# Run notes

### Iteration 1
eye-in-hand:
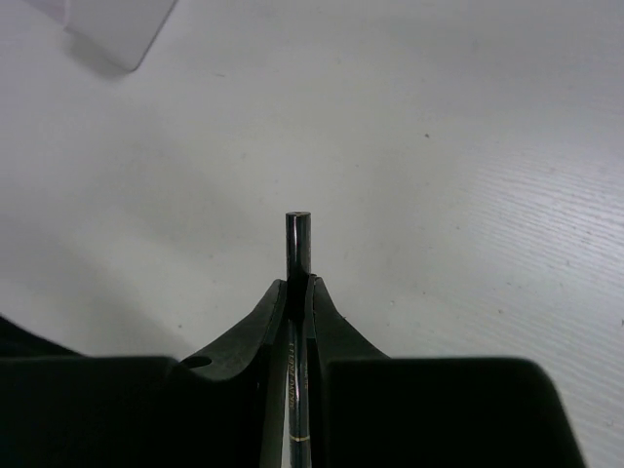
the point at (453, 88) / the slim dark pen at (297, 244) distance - 18 cm.
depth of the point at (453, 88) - 26 cm.
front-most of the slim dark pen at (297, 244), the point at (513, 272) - The slim dark pen at (297, 244).

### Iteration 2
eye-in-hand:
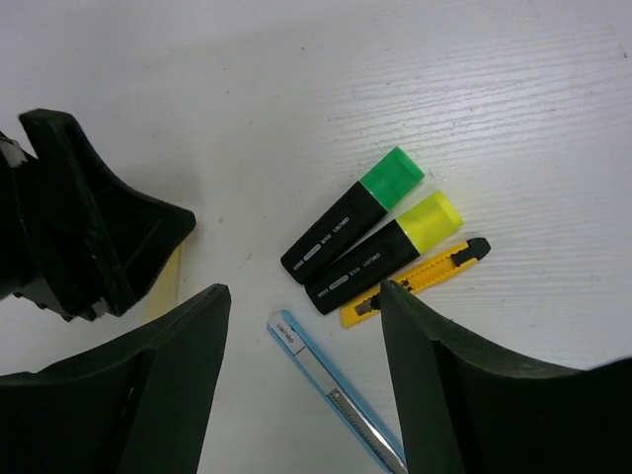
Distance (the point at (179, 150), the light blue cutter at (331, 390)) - 20 cm.

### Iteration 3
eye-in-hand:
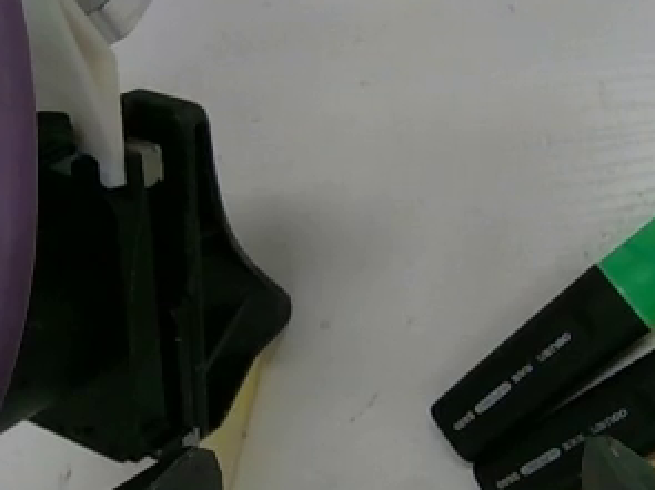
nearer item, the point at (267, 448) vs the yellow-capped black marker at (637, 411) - The yellow-capped black marker at (637, 411).
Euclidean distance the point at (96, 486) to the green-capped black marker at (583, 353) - 20 cm.
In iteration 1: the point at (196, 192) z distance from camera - 32 cm.

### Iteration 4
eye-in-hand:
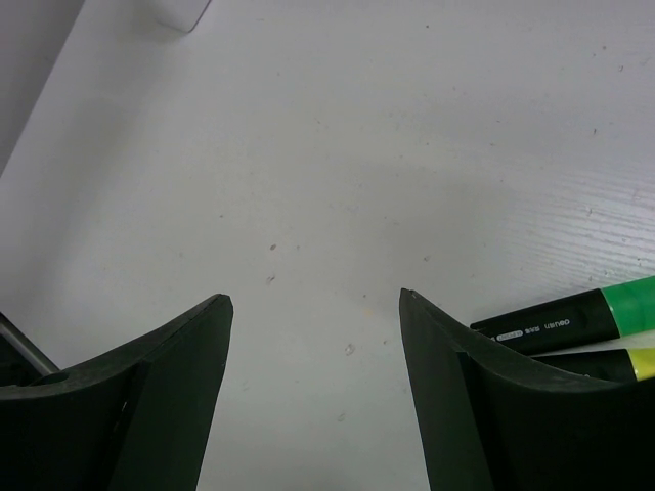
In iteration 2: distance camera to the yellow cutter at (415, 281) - 24 cm.
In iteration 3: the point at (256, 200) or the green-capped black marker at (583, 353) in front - The green-capped black marker at (583, 353).
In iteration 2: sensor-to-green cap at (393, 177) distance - 24 cm.
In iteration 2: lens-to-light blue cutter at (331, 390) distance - 25 cm.
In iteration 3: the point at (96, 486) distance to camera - 35 cm.
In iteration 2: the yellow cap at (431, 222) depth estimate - 23 cm.
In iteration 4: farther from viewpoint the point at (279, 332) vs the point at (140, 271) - The point at (140, 271).
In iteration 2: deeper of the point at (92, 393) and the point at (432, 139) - The point at (432, 139).
